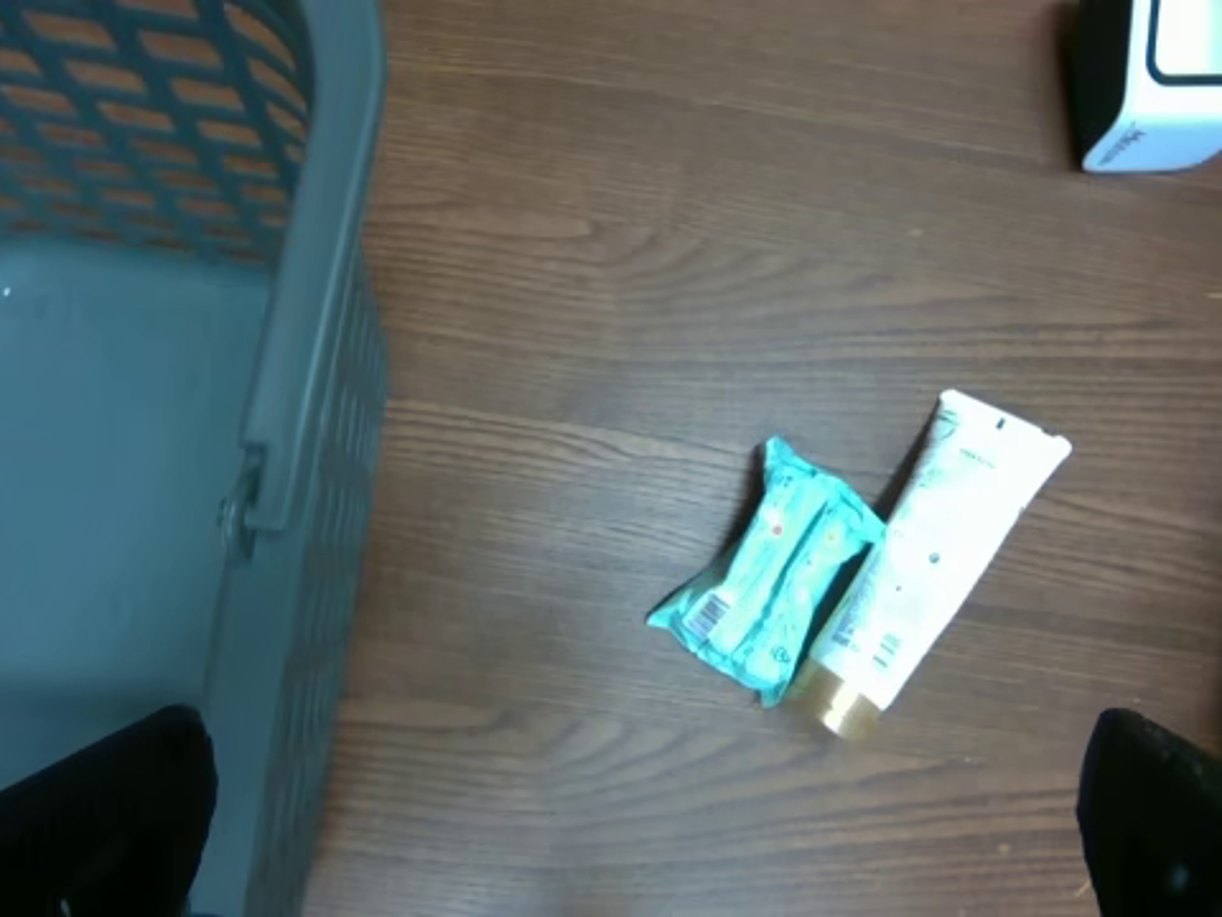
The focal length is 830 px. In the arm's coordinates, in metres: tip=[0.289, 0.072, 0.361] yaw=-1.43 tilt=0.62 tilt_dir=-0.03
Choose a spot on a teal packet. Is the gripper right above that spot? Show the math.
Teal packet: pixel (737, 615)
Going straight down, the gripper lands at: (555, 620)
Gap right in the picture ≈ 0.096 m
Gap up in the picture ≈ 0.005 m
Picture right, in the arm's axes = (cos(yaw), sin(yaw)) = (cos(-1.43), sin(-1.43)) = (0.140, -0.990)
Picture up, in the arm's axes = (-sin(yaw), cos(yaw)) = (0.990, 0.140)
Move = gap right * picture right + gap up * picture up = 0.096 * (0.140, -0.990) + 0.005 * (0.990, 0.140) = (0.018, -0.094) m
New position = tip + move = (0.289, 0.072) + (0.018, -0.094) = (0.307, -0.022) m
Distance to move = sqrt(0.018^2 + (-0.094)^2) = 0.096 m
Lined up (within 0.02 m)? 0.096 >= 0.02, so no
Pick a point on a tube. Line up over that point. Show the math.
Tube: pixel (991, 457)
Going straight down, the gripper lands at: (555, 620)
Gap right in the picture ≈ 0.240 m
Gap up in the picture ≈ 0.092 m
Picture right, in the arm's axes = (cos(yaw), sin(yaw)) = (cos(-1.43), sin(-1.43)) = (0.140, -0.990)
Picture up, in the arm's axes = (-sin(yaw), cos(yaw)) = (0.990, 0.140)
Move = gap right * picture right + gap up * picture up = 0.240 * (0.140, -0.990) + 0.092 * (0.990, 0.140) = (0.125, -0.225) m
New position = tip + move = (0.289, 0.072) + (0.125, -0.225) = (0.414, -0.153) m
Distance to move = sqrt(0.125^2 + (-0.225)^2) = 0.257 m
Lined up before the move (within 0.02 m)? 0.257 >= 0.02, so no
